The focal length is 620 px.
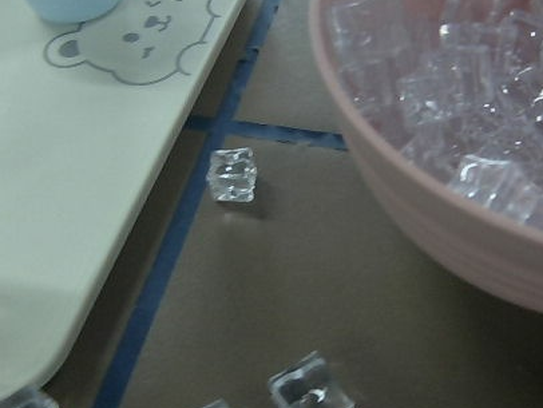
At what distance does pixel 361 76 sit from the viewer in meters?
0.220

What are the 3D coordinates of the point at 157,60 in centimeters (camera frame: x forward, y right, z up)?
(34.7, -6.2, 7.8)

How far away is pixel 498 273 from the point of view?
0.172m

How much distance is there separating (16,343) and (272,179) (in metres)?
0.127

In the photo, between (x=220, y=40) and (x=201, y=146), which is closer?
(x=201, y=146)

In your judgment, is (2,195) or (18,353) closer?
(18,353)

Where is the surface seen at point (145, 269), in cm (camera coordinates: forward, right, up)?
(26.8, -5.4, -2.8)

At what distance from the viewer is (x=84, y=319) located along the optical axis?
25.5 centimetres

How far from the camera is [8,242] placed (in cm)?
28.3

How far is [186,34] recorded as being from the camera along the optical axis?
359 millimetres

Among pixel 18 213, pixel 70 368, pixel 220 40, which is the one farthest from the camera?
pixel 220 40

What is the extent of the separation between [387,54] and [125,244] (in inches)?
5.46

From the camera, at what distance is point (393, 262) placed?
25.7 centimetres

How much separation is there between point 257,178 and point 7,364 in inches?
5.09

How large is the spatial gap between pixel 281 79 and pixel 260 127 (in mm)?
36

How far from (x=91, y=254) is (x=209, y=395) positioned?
0.278 ft

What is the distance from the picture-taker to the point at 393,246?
0.858 ft

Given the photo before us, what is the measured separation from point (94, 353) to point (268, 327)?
0.068m

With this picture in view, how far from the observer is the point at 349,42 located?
0.217 metres

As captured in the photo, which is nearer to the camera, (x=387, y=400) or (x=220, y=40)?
(x=387, y=400)

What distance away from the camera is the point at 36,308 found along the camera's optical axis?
261 mm

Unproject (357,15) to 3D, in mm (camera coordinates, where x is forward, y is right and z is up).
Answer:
(217, 30, 66)

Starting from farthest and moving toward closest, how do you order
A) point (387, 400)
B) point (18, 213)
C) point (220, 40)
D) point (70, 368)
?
point (220, 40) → point (18, 213) → point (70, 368) → point (387, 400)
